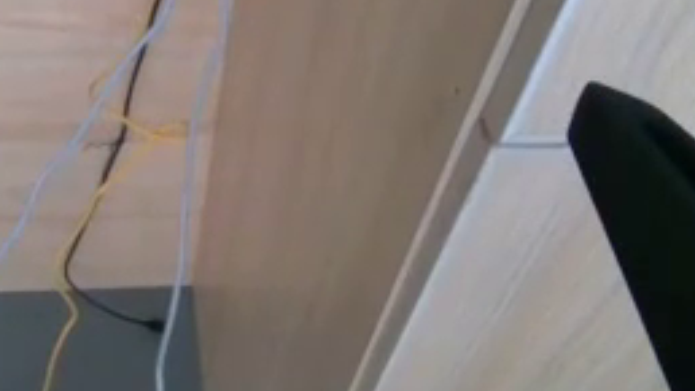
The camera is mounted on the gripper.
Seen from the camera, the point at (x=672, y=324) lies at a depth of 11.5 centimeters.
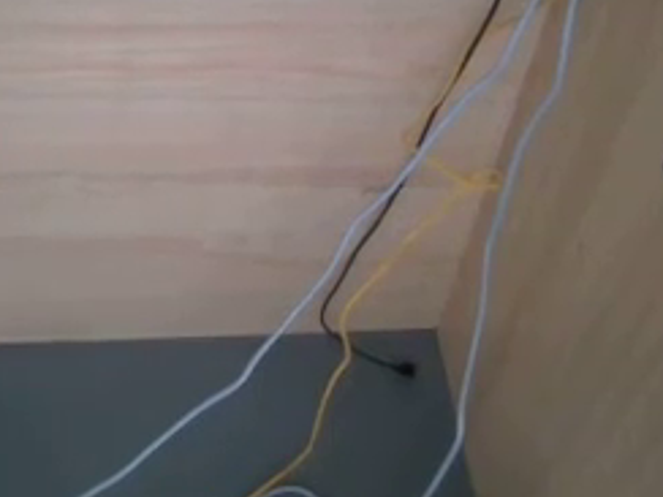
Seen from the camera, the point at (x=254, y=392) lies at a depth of 111.6 centimeters.
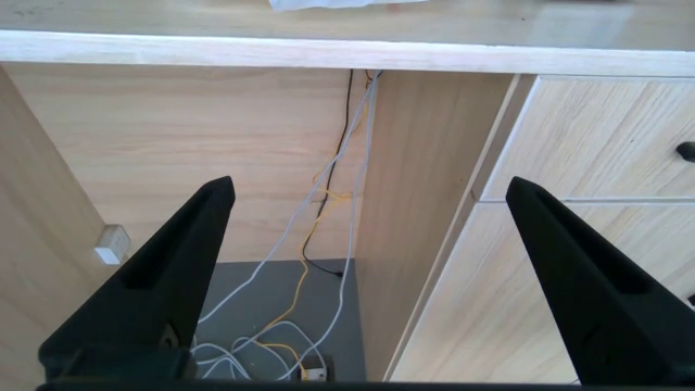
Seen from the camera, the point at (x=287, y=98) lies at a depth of 74.6 centimeters.
